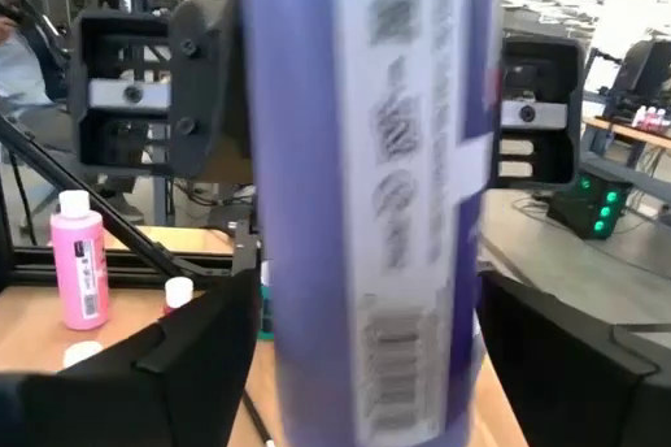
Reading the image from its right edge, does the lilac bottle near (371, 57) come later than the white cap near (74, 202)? no
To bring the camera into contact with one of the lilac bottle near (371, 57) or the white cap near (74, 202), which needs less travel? the lilac bottle
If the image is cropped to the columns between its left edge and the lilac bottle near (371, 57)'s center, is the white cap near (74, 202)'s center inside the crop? yes
